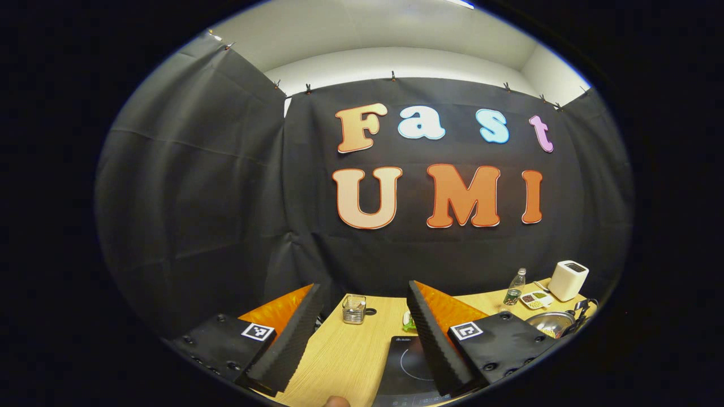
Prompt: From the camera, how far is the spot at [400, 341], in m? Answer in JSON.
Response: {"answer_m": 0.386}

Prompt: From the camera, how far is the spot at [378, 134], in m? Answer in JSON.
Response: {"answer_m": 0.783}

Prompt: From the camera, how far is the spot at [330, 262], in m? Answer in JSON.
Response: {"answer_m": 0.864}

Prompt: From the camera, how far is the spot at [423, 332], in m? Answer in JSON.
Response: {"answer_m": 0.079}

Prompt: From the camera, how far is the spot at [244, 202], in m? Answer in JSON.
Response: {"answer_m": 0.591}

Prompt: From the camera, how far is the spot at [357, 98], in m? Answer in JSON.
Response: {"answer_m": 0.810}

